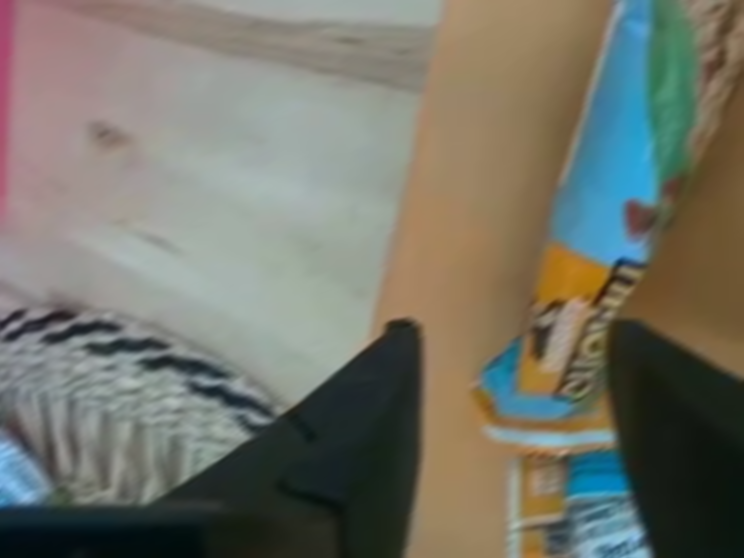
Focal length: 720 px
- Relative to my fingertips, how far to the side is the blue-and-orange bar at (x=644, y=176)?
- My estimate is 22 millimetres right.
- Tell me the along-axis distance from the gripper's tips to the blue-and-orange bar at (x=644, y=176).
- 27 millimetres.
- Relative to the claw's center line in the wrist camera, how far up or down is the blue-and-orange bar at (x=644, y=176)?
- That's 21 millimetres up, gripper frame.
